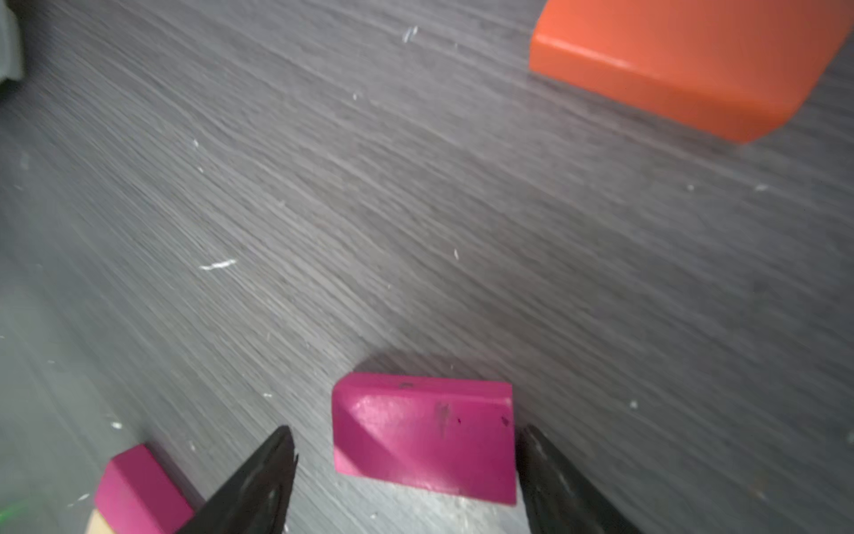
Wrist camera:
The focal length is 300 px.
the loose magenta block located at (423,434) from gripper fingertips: 1.4 centimeters.
